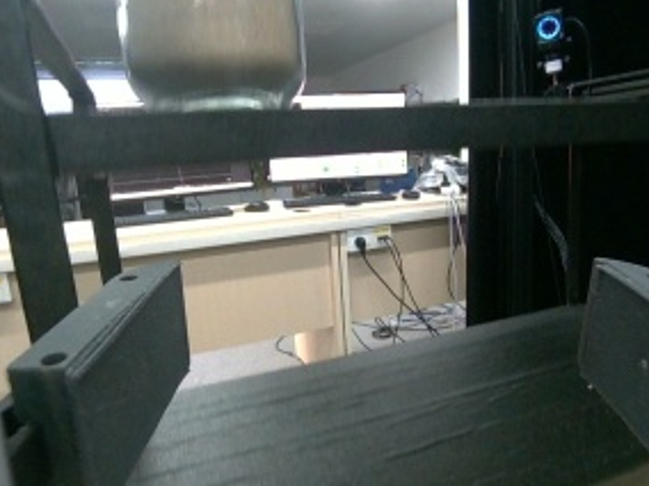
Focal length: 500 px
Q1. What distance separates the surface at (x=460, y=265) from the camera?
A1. 1.61 meters

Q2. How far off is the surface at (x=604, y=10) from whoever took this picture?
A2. 1.09 meters

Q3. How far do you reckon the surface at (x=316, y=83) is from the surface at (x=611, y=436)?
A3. 6.81 meters

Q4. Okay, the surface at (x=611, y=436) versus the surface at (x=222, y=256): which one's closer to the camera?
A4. the surface at (x=611, y=436)

